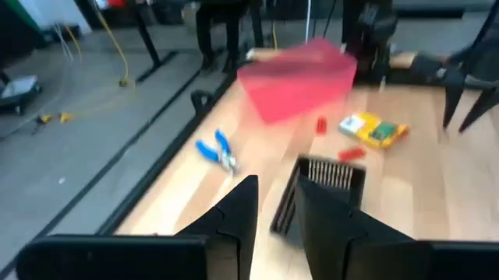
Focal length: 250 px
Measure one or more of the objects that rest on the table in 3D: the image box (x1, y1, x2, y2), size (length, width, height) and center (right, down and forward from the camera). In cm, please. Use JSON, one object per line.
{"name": "blue-handled pliers", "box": [195, 129, 239, 173], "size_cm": [11.6, 6.5, 2.1], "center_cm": [-6.6, 3.2, 55.6]}

